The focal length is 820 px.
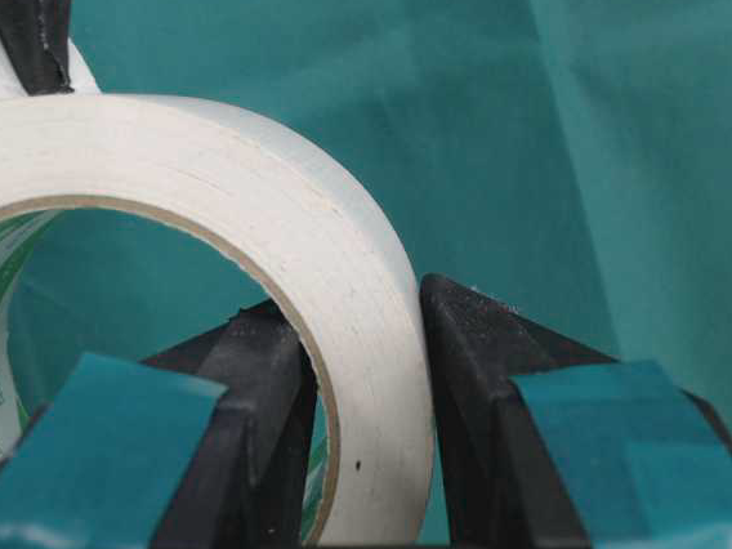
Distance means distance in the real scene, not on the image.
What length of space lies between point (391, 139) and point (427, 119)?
1.8cm

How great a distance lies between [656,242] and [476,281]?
0.256 feet

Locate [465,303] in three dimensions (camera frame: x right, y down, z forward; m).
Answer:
(0.015, 0.005, 0.128)

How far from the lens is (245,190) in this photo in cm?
11.6

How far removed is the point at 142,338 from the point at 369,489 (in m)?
0.263

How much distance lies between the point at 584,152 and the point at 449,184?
0.194ft

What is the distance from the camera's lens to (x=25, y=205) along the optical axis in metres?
0.116

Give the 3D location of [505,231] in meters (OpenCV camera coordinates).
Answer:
(0.061, -0.019, 0.357)

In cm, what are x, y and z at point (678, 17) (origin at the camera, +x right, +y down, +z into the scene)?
(13.3, -10.9, 34.9)

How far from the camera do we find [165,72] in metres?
0.371

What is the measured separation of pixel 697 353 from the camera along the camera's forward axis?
351 millimetres

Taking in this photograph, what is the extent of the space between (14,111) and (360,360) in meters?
0.061

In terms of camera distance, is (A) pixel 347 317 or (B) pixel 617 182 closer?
(A) pixel 347 317

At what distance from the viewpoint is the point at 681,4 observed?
34.9cm

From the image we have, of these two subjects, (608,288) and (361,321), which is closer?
(361,321)

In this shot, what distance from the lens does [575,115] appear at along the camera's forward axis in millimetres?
354

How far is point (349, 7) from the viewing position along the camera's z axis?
36.1 centimetres

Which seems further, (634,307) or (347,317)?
(634,307)

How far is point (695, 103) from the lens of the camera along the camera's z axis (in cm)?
34.9

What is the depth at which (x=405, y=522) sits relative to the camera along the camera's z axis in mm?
131

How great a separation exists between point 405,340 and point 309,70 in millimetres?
264
